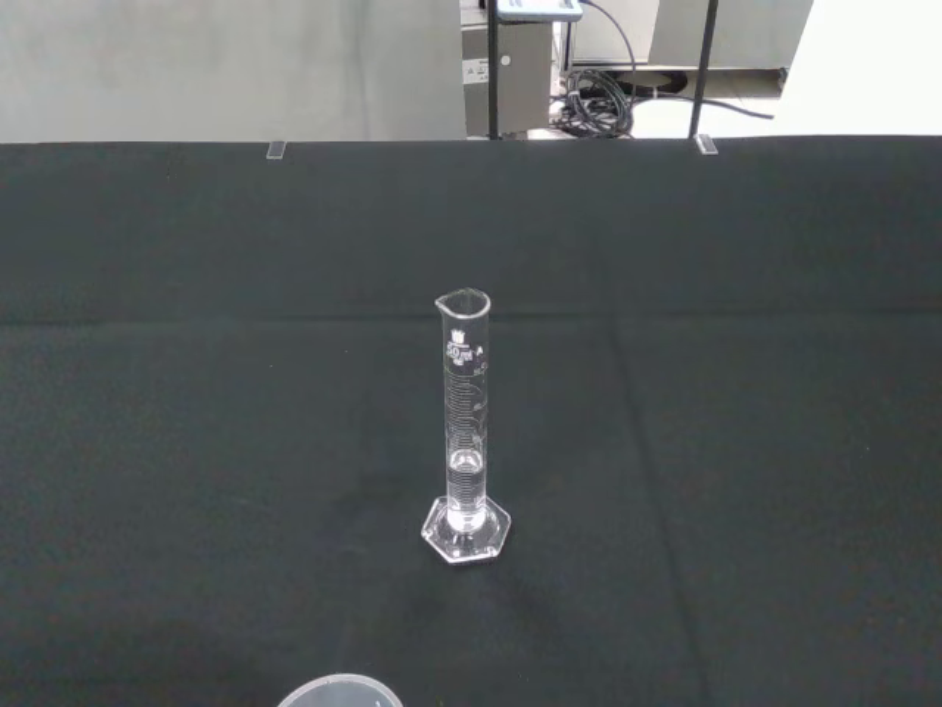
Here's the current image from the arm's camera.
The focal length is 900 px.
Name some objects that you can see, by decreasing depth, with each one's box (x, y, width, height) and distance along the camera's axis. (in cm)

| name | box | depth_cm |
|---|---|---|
| grey metal box | [461, 7, 91, 129] | 206.5 |
| clear glass graduated cylinder | [422, 289, 89, 275] | 60.5 |

